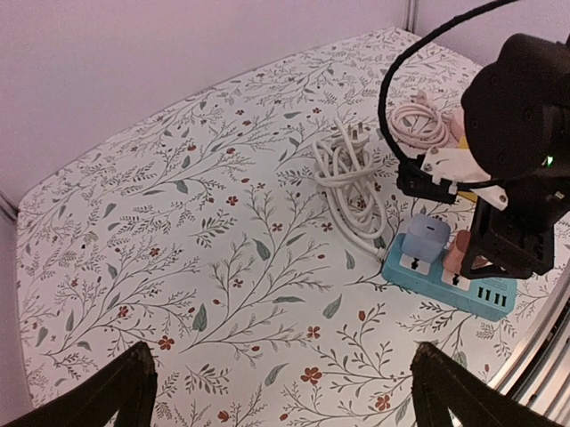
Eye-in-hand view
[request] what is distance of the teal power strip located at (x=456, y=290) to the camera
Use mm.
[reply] 273 millimetres
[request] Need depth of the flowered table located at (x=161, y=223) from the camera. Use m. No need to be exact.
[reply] 0.41 metres
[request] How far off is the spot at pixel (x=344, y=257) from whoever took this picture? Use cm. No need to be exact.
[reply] 35 centimetres
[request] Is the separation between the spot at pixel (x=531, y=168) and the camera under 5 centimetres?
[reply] No
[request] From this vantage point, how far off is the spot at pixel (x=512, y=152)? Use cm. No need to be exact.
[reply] 11 centimetres
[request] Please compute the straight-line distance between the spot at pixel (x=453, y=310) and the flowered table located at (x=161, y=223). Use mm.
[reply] 390 millimetres
